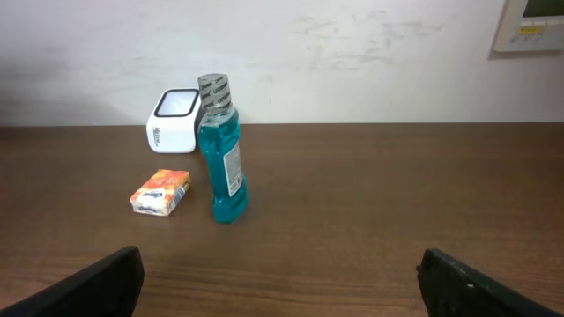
Query: how far away is the small box at (155, 198) from the camera in this shot
Answer in millimeters.
Result: 376 mm.
Query: I'm about to grab the small box at (155, 198). How wide is it (millimeters)?
Result: 78 mm.
Query: distance camera the blue bottle at (220, 131)
Answer in millimeters.
Result: 298 mm.
